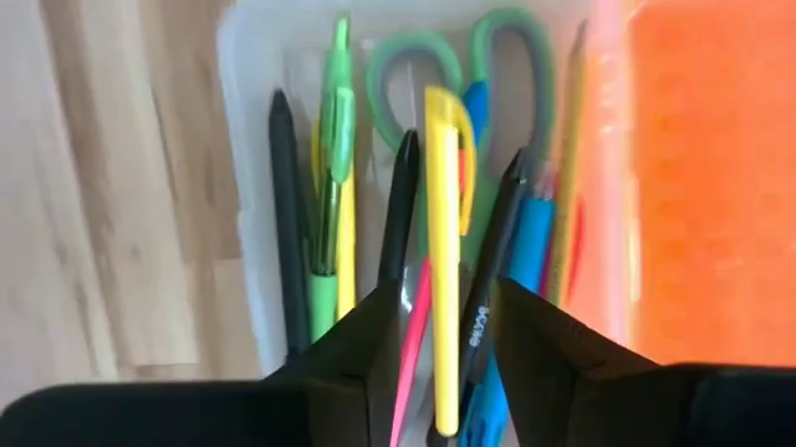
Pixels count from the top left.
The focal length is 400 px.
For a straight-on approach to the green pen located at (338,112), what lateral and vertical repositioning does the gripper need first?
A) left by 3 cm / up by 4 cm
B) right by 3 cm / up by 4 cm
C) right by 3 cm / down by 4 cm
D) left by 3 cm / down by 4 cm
A
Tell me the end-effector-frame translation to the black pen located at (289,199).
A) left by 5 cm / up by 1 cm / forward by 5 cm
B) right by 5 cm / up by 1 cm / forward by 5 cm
A
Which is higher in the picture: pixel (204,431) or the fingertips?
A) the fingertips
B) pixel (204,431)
A
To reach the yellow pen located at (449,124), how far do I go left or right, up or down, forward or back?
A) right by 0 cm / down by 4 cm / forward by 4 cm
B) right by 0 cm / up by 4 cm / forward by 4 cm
B
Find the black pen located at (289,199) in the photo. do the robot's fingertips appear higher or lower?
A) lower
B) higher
A
